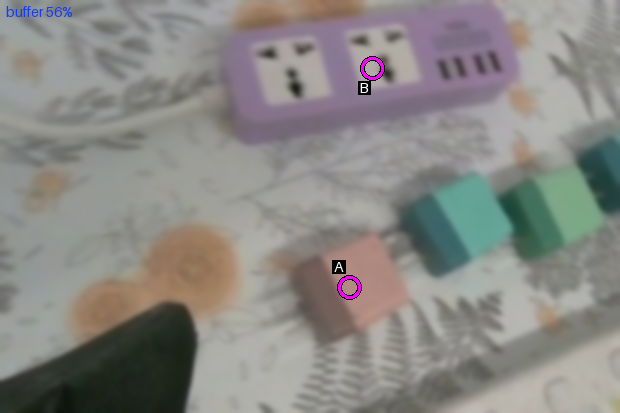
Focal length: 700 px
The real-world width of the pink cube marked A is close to 46mm.
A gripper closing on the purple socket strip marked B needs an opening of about 54mm.
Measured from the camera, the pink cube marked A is 335mm away.
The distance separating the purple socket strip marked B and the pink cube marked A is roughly 115mm.
